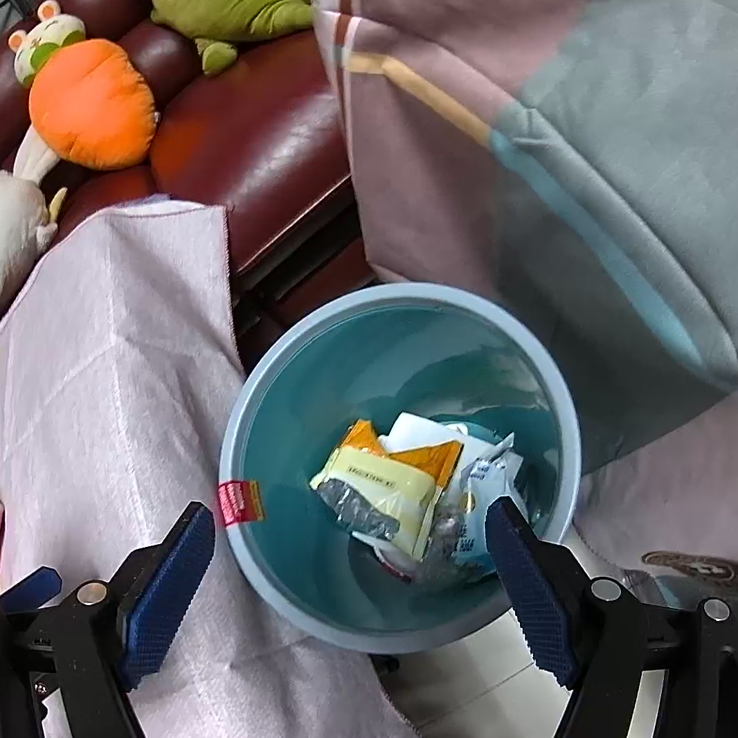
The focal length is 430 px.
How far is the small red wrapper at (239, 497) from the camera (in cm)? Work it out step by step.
Physical span ≈ 3.1 cm
Edge pixels: (236, 479), (245, 522)
Span in the image = √((245 − 236)² + (522 − 479)²) = 44 px
Depth = focal length × physical span / span in the image = 430 × 3.1 / 44 = 30.3 cm
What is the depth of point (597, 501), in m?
0.243
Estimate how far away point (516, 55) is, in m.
0.142
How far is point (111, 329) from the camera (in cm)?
31.4
